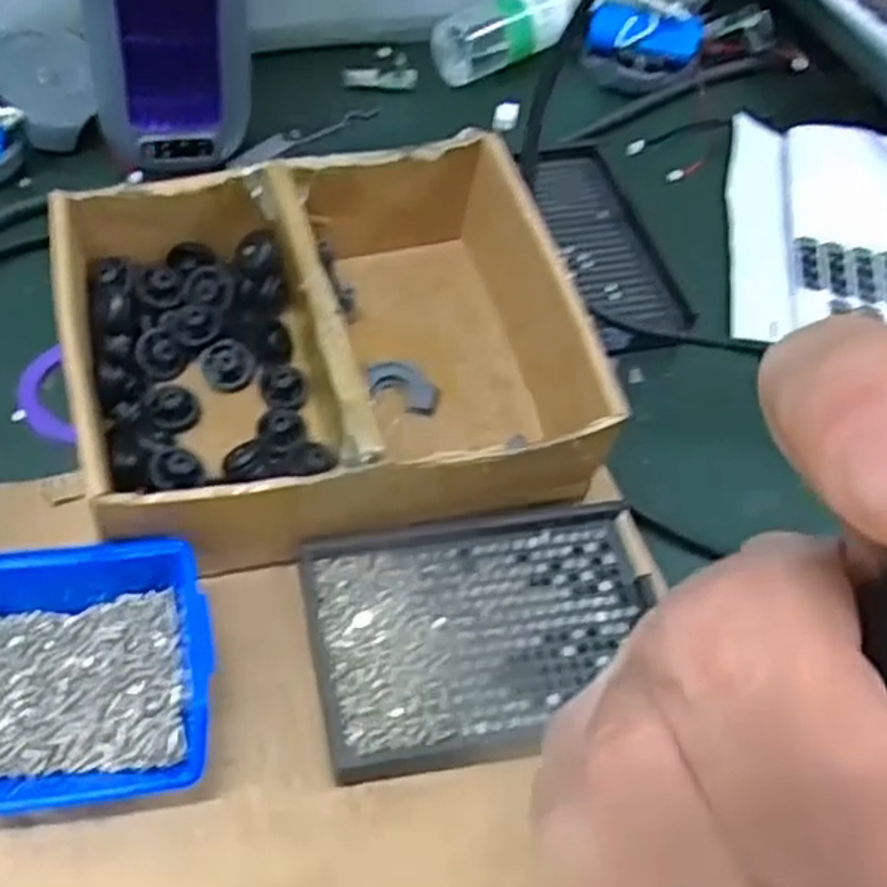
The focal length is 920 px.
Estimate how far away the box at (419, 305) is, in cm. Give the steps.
Endpoints: (69, 400), (593, 323)
Actual size ≈ 22.9 cm
Size in the image = √((593 - 69)² + (400 - 323)²) = 530 px
Depth = focal length × actual size / size in the image = 920 × 22.9 / 530 = 39.8 cm
